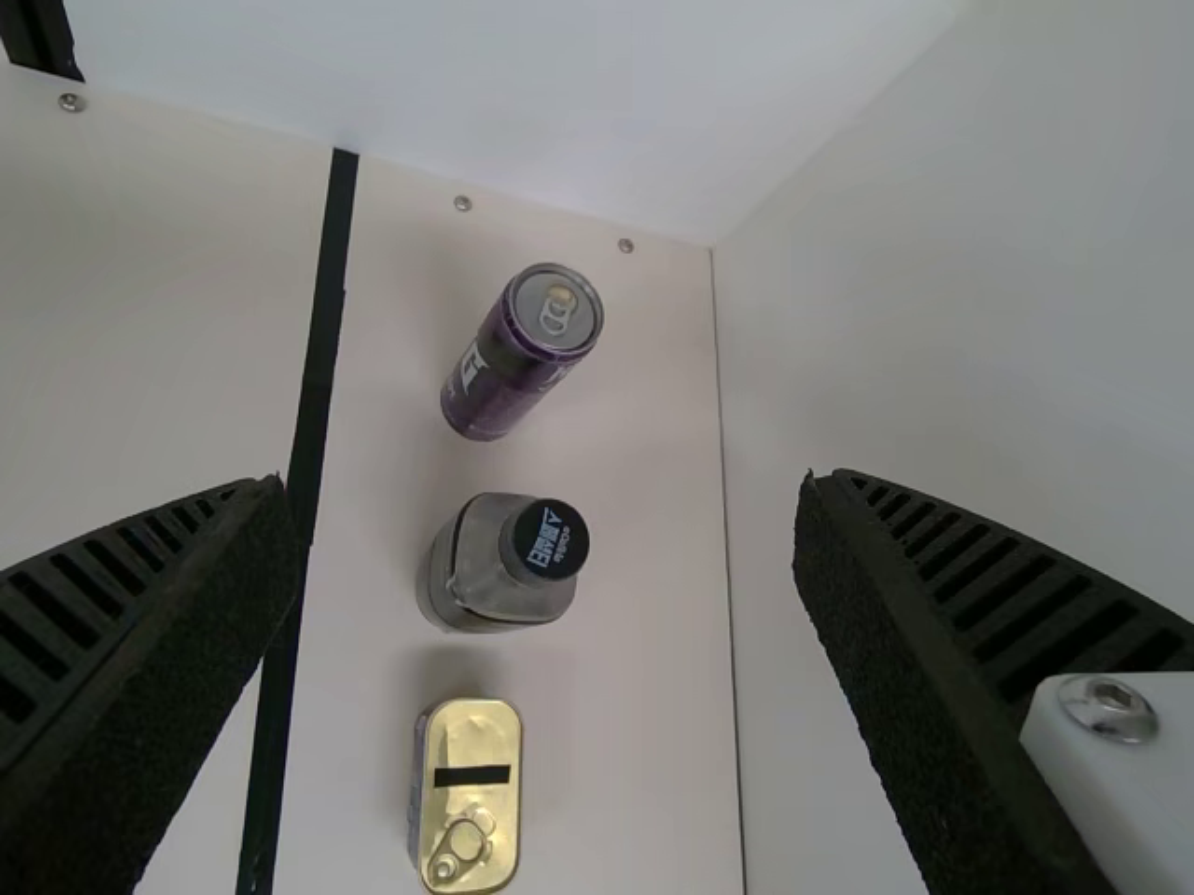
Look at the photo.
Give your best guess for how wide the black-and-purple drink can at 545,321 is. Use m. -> 0.052 m
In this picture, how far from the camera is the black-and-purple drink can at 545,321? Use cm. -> 38.9 cm
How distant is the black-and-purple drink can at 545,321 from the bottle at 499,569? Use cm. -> 13.2 cm
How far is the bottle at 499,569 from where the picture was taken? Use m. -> 0.350 m
